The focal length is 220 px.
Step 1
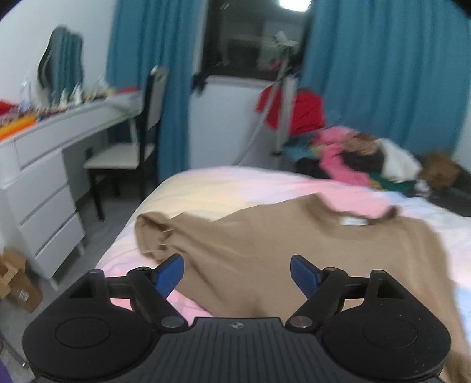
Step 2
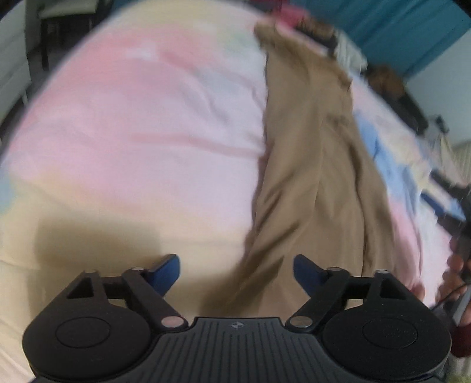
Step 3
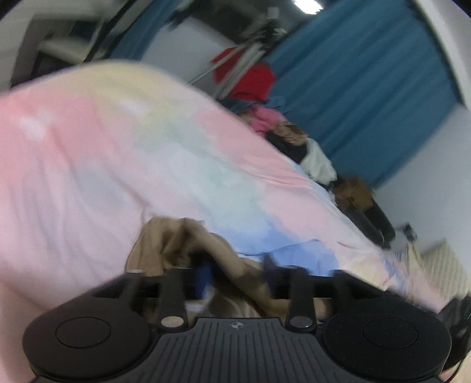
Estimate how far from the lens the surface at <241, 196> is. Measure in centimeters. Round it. 38cm or so.
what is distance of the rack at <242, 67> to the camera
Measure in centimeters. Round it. Roughly 93cm from the viewpoint.
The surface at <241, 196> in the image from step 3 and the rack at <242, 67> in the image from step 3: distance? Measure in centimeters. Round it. The distance is about 85cm.
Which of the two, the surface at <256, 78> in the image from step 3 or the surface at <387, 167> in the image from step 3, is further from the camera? The surface at <387, 167> in the image from step 3 is deeper.
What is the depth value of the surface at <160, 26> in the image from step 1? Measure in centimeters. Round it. That's 113cm.
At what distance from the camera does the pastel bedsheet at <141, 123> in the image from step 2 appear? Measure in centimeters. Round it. Looks like 17cm.
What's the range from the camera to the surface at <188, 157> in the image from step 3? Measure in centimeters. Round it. It's 31cm away.
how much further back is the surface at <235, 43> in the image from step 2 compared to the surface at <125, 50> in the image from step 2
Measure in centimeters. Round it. 10cm.
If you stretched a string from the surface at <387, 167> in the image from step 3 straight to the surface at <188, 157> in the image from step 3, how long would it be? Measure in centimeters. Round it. ~222cm
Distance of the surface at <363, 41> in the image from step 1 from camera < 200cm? Yes
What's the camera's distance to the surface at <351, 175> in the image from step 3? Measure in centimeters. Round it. It's 189cm away.
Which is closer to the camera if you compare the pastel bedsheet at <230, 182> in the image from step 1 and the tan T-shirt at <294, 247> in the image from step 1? The tan T-shirt is closest.
